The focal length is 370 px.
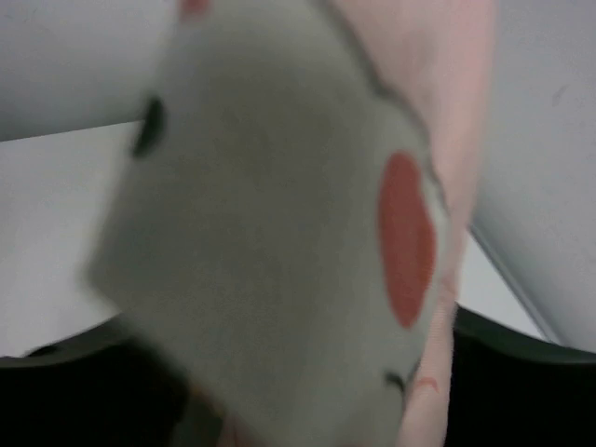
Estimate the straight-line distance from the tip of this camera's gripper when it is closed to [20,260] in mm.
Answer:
449

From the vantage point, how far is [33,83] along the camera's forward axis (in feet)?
1.83

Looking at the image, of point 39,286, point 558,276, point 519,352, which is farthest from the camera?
point 558,276

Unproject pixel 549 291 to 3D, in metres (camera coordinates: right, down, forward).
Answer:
(0.365, 0.096, 0.536)

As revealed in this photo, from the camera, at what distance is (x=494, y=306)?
514 millimetres

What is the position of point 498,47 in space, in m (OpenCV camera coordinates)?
(0.283, -0.258, 0.524)

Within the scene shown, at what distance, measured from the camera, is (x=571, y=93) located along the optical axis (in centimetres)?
45.6

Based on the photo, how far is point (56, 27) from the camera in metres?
0.51

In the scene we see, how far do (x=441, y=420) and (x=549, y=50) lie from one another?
54.5 centimetres

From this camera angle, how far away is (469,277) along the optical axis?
0.53 meters

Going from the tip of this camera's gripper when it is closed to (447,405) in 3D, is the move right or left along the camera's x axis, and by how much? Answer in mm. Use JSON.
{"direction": "right", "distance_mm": 36}

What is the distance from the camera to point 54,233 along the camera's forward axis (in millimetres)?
466

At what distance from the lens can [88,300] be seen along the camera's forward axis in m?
0.43

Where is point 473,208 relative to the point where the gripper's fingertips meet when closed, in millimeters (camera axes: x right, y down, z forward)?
(296, -55, 478)

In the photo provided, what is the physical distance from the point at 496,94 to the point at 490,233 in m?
0.22

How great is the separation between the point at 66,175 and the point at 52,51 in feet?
0.62

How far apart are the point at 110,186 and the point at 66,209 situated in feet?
0.20

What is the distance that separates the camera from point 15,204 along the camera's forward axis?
1.571ft

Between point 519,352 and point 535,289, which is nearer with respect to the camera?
point 519,352

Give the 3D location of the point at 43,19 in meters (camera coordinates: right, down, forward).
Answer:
(-0.352, -0.283, 0.500)

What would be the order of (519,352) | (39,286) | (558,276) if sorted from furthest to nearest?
(558,276) > (39,286) > (519,352)

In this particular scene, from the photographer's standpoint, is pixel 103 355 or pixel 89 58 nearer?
pixel 103 355

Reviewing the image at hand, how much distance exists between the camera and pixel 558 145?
48.5 centimetres

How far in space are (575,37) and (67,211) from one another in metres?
0.67

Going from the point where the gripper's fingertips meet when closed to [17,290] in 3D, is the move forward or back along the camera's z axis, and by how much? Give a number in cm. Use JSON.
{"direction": "forward", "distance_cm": 27.5}

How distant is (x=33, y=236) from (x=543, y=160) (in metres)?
0.68

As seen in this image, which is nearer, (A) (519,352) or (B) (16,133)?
(A) (519,352)
